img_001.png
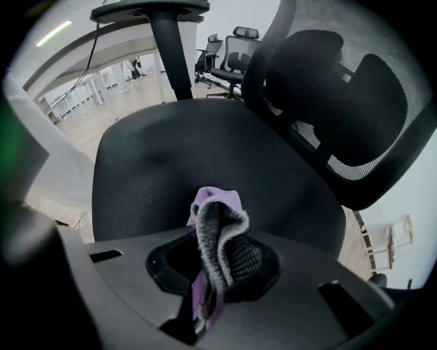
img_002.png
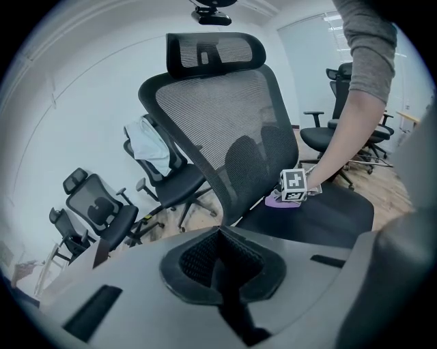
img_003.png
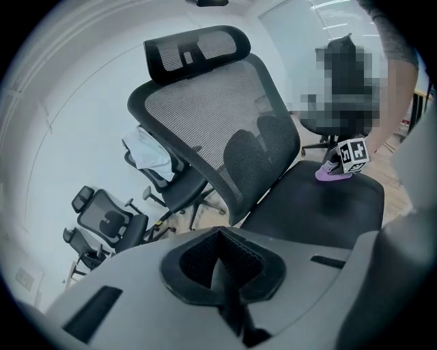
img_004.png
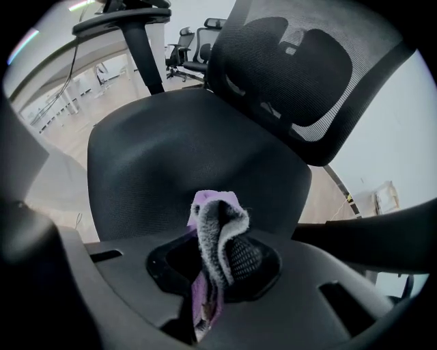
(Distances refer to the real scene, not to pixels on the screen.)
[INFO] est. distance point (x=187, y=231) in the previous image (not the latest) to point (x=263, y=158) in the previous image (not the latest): 117.8 cm
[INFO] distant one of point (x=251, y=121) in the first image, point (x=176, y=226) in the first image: Point (x=251, y=121) in the first image
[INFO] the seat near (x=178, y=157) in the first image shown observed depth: 15.4 cm
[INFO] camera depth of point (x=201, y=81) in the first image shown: 184.1 cm
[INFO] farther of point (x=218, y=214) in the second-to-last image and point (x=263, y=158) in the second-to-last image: Point (x=218, y=214) in the second-to-last image
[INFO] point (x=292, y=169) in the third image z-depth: 46.0 cm
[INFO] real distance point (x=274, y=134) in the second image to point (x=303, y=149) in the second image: 143.1 cm
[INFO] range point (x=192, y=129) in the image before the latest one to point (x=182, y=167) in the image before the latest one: 95.8 cm
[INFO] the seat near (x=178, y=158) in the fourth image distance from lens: 16.8 cm
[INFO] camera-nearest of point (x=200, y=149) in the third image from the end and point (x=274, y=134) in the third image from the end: Point (x=200, y=149) in the third image from the end
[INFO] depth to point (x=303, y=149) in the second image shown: 126.2 cm
